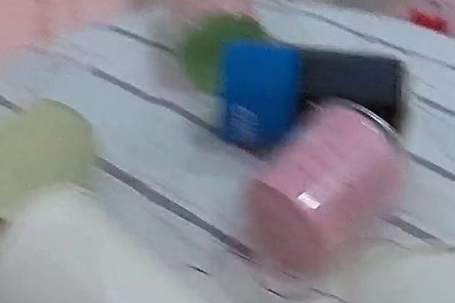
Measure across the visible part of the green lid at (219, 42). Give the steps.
Real size ≈ 5.8 cm
Edge pixels: (187, 76), (246, 16)
Size in the image = √((246 - 187)² + (76 - 16)²) = 84 px
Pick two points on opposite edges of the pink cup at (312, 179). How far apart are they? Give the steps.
Real size ≈ 5.5 cm
Edge pixels: (279, 150), (366, 227)
Size in the image = √((366 - 279)² + (227 - 150)²) = 116 px
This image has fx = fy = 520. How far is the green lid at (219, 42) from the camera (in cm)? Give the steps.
Distance from the camera = focal length · real size / size in the image = 520 · 5.8 / 84 = 35.9 cm
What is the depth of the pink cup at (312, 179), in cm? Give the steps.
Distance from the camera = focal length · real size / size in the image = 520 · 5.5 / 116 = 24.7 cm
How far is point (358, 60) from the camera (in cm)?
28.5
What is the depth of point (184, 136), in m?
0.334
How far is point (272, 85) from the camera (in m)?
0.285
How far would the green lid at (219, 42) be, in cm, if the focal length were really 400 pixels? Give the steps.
Distance from the camera = focal length · real size / size in the image = 400 · 5.8 / 84 = 27.6 cm
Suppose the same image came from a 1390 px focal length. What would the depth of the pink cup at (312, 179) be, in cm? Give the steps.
Distance from the camera = focal length · real size / size in the image = 1390 · 5.5 / 116 = 65.9 cm
